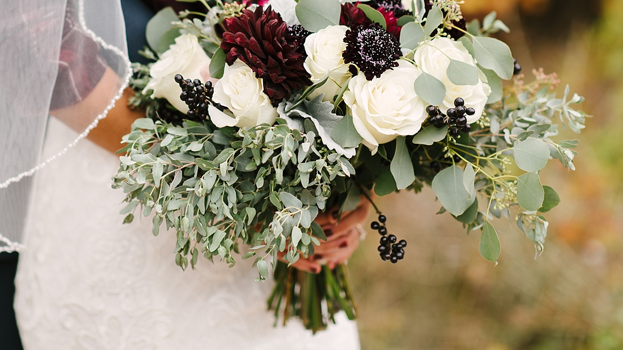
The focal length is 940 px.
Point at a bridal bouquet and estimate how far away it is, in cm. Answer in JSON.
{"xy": [332, 116], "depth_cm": 83.4}
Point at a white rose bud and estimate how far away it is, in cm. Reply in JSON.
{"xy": [385, 105], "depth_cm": 80.1}
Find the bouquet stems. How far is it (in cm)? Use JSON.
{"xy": [312, 295], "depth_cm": 103.4}
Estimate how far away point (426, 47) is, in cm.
83.3
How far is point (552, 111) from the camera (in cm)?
90.3
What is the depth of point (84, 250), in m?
0.979
